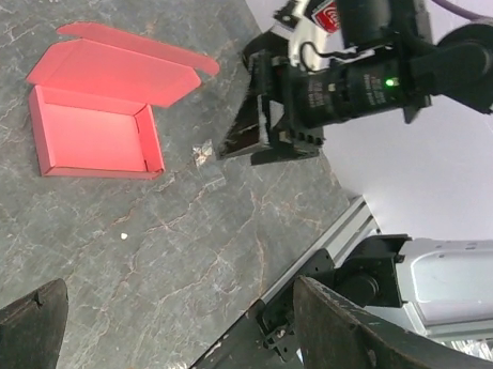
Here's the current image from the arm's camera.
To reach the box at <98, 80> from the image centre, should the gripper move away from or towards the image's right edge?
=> Away from
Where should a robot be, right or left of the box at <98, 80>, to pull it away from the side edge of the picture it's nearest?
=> Right
